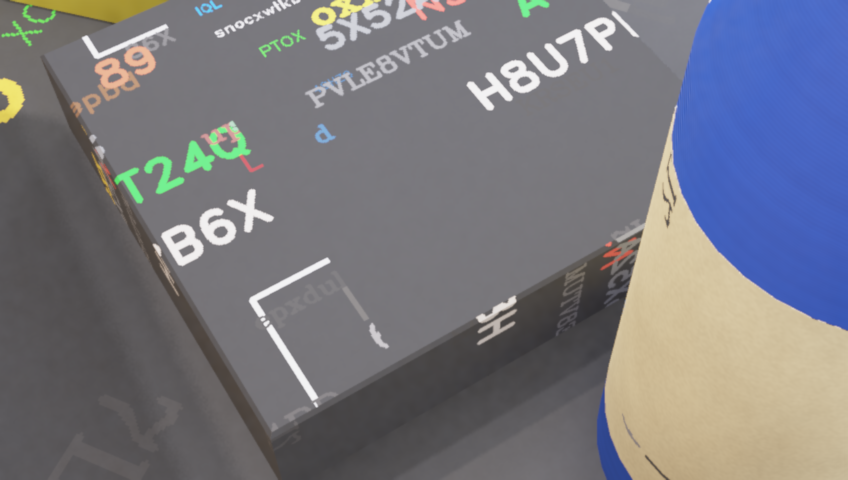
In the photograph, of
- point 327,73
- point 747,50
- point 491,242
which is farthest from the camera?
point 327,73

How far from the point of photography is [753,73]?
5.34 inches

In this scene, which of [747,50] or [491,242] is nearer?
[747,50]

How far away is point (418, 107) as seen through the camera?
248mm

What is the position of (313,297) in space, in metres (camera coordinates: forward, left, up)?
(0.223, 0.021, -0.011)

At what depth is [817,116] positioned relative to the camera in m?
0.13

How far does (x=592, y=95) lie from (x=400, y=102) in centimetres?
4.0

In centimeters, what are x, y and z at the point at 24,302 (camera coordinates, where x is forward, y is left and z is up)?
(25.4, 8.5, -1.3)

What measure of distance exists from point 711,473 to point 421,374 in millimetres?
58

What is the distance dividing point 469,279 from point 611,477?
4.6 centimetres

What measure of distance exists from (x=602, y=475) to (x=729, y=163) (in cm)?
10.7

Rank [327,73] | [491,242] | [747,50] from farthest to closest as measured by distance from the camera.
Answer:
[327,73], [491,242], [747,50]

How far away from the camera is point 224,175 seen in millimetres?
239

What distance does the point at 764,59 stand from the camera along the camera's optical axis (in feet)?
0.44

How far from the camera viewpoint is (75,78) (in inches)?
9.97

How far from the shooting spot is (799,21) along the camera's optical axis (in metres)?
0.13

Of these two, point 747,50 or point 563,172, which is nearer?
point 747,50

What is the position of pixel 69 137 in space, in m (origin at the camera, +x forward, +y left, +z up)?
(0.278, 0.083, 0.024)

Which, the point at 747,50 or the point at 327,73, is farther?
the point at 327,73

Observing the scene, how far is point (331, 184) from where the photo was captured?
0.779 feet

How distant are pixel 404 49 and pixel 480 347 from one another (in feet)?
0.23

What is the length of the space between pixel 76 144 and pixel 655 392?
0.506 feet

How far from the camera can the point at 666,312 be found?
172 millimetres
